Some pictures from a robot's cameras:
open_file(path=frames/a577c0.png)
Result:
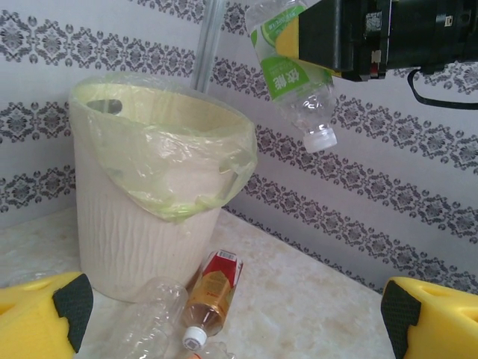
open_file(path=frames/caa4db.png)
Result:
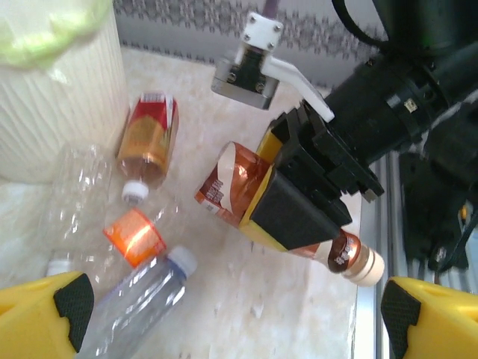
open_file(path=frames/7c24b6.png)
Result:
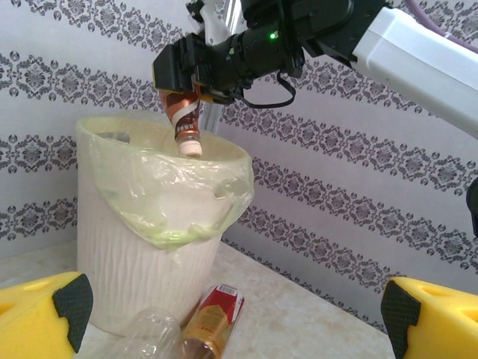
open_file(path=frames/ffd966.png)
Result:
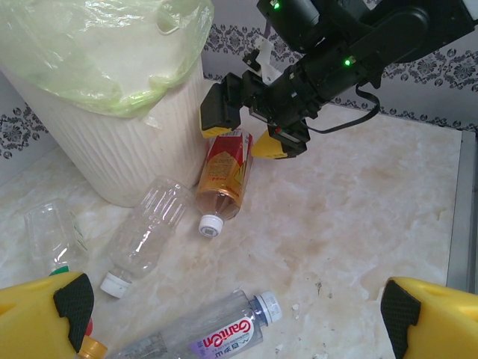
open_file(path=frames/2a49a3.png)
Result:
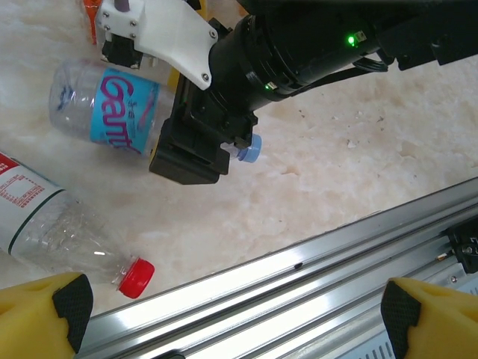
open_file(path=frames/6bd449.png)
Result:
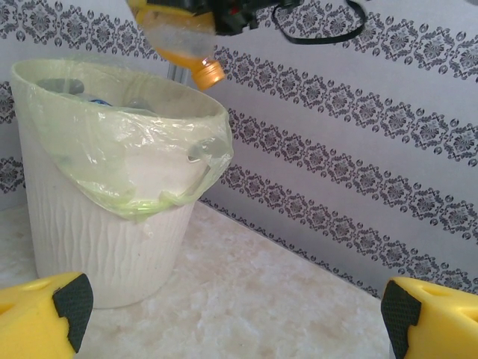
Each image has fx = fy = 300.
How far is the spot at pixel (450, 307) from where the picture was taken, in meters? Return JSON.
{"answer_m": 0.070}

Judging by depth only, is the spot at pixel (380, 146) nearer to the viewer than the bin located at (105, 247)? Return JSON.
{"answer": false}

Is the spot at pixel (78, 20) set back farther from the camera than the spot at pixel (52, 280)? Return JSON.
{"answer": true}

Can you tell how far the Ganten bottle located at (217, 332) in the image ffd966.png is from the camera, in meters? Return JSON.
{"answer_m": 0.281}

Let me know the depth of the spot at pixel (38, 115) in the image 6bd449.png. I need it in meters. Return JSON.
{"answer_m": 0.281}

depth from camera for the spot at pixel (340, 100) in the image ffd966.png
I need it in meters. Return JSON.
{"answer_m": 0.675}

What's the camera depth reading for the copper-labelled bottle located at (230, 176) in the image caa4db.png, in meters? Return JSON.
{"answer_m": 0.214}

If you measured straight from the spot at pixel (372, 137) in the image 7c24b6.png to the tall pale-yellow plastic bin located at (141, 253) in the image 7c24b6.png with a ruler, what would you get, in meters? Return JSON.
{"answer_m": 0.534}

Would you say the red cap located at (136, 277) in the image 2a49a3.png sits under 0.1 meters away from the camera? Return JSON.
{"answer": false}

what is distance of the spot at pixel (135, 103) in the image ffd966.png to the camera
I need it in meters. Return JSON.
{"answer_m": 0.323}

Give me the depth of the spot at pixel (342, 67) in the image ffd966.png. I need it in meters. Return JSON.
{"answer_m": 0.276}

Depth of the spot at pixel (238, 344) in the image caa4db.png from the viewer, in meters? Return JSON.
{"answer_m": 0.289}

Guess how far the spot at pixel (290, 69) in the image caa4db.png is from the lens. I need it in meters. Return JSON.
{"answer_m": 0.174}

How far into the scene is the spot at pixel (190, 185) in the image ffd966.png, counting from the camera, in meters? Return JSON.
{"answer_m": 0.481}

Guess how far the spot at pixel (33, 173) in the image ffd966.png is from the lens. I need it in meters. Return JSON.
{"answer_m": 0.555}

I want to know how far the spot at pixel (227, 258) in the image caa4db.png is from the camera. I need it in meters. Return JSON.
{"answer_m": 0.348}

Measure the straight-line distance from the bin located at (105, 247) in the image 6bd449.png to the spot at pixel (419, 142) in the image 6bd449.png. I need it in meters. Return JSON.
{"answer_m": 0.582}

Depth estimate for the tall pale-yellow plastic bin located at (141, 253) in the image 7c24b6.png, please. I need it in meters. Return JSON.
{"answer_m": 0.391}

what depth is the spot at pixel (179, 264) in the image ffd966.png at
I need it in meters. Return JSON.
{"answer_m": 0.393}

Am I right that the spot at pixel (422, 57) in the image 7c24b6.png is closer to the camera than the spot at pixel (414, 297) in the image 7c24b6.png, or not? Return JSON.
{"answer": false}

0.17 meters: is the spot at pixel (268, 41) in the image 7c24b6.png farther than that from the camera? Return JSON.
{"answer": true}

